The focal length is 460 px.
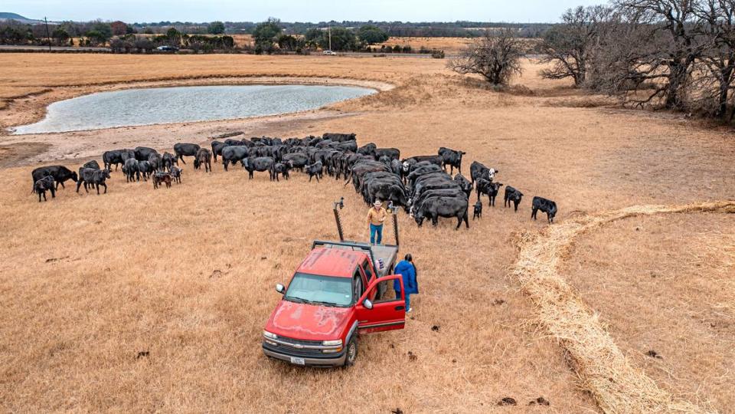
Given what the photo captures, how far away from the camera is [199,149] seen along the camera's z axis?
2691cm

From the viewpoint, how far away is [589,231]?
15891 mm

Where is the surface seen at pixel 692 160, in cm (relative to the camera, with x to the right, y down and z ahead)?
(1743, -248, 2466)

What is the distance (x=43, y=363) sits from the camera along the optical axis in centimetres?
940

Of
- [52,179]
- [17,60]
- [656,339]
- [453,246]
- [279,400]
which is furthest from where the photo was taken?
[17,60]

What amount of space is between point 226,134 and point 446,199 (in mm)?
23397

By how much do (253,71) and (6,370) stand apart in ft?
229

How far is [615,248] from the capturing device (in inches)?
567

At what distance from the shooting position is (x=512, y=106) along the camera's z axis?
1815 inches

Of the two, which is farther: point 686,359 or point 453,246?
point 453,246

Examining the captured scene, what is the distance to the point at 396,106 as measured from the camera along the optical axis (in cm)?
4669

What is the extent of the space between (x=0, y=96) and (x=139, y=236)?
45.4 m

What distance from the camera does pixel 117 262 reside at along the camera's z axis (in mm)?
13688

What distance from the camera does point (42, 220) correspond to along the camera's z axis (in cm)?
1738

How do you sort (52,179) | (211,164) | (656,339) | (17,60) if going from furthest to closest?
(17,60) > (211,164) > (52,179) > (656,339)

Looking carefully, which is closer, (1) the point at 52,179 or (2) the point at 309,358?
(2) the point at 309,358

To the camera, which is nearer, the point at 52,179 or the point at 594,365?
the point at 594,365

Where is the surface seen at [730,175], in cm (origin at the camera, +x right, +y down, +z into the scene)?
(1739, -152, 2205)

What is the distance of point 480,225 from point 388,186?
4085 mm

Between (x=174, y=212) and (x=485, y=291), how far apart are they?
12.5 metres

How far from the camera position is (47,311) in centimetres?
1115

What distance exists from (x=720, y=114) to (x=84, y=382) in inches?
1607

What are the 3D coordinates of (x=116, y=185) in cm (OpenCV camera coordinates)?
(-1244, -104, 2280)
